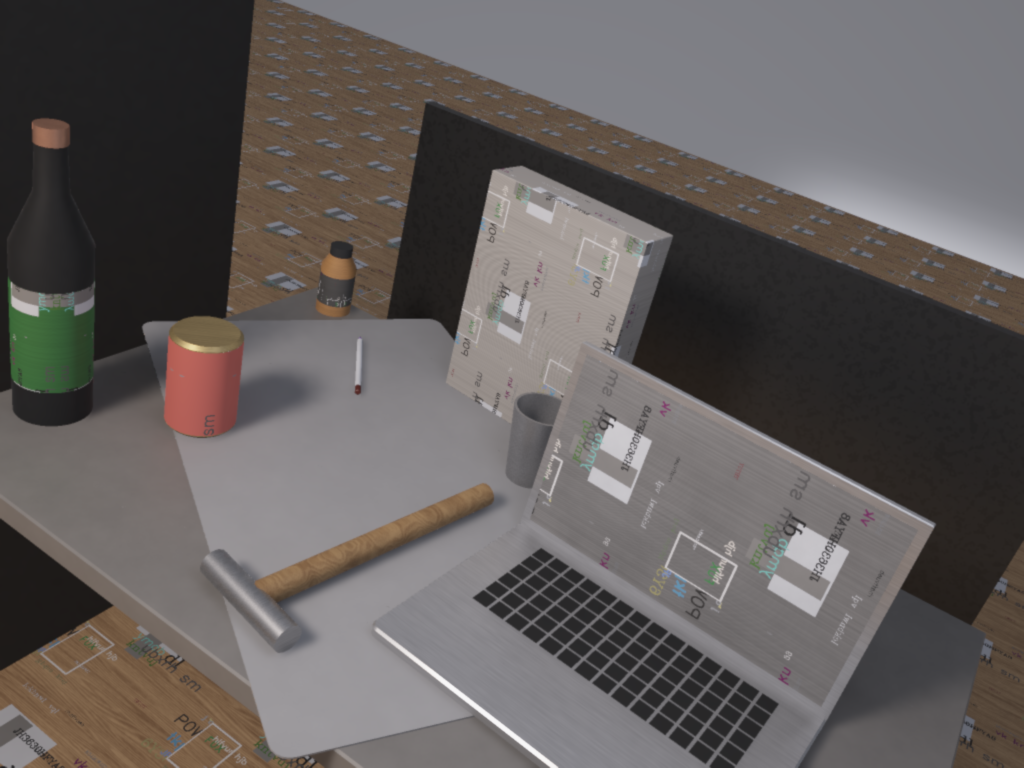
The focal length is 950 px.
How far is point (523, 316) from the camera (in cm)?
111.4
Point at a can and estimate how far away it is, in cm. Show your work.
Position in the image: (203, 376)
Edges: (200, 437), (207, 317)
Size in pixels = sqrt((207 - 200)^2 + (437 - 317)^2) = 120 px
Physical size ≈ 12.5 cm
Distance from the camera = focal length * physical size / size in pixels = 950 * 12.5 / 120 = 99.0 cm
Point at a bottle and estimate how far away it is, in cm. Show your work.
Position in the image: (336, 281)
Edges: (331, 316), (342, 241)
Size in pixels = sqrt((342 - 331)^2 + (316 - 241)^2) = 76 px
Physical size ≈ 10.5 cm
Distance from the camera = focal length * physical size / size in pixels = 950 * 10.5 / 76 = 131.2 cm
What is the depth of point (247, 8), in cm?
129.3
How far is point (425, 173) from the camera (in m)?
1.47
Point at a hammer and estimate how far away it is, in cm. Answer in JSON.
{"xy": [326, 565], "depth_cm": 84.8}
